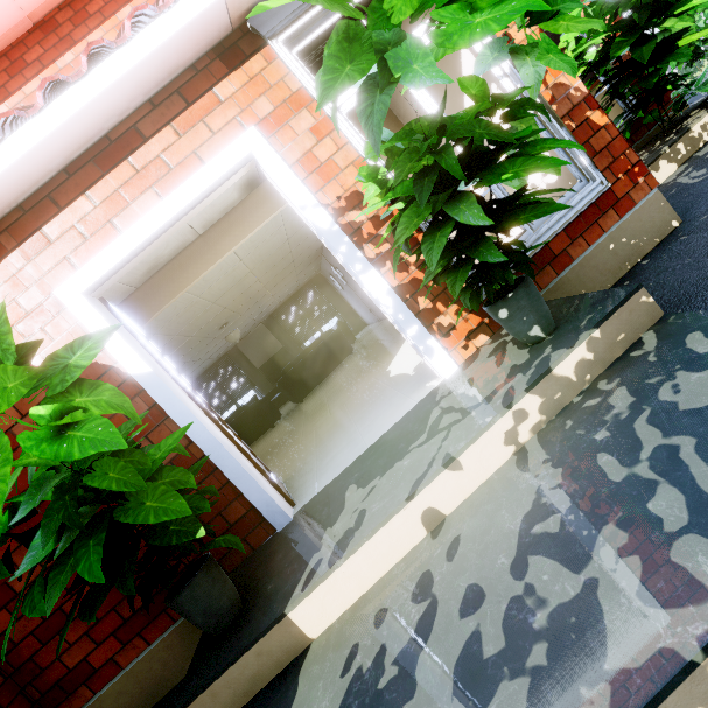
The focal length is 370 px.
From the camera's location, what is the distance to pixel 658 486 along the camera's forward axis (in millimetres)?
1171

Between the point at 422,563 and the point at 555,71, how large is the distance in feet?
11.4

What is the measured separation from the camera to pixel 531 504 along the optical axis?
1.48m

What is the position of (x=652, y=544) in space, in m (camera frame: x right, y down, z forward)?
(0.83, 0.53, 1.05)

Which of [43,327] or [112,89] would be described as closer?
[112,89]

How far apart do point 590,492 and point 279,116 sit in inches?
112

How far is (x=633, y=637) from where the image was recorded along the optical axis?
35.7 inches

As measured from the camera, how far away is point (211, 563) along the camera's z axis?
2.01 meters

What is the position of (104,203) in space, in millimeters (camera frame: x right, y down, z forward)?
(-1698, -1022, 2503)

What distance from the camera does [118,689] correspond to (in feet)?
8.52

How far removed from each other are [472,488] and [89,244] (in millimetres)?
2831

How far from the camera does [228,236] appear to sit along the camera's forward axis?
462 cm

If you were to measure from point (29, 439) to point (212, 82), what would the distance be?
2550 mm

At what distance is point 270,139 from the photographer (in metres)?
2.61

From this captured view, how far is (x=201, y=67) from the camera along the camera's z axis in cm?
255

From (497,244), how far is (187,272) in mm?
3782

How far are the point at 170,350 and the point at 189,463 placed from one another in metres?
6.31

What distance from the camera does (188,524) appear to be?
168cm

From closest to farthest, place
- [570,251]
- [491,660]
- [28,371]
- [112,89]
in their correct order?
[491,660], [28,371], [112,89], [570,251]

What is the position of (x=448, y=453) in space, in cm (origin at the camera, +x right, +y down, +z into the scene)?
(46, 48, 183)

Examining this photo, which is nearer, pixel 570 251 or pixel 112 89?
pixel 112 89

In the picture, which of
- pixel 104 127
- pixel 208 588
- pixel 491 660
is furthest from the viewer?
pixel 104 127

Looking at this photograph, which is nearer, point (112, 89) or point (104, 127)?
point (112, 89)
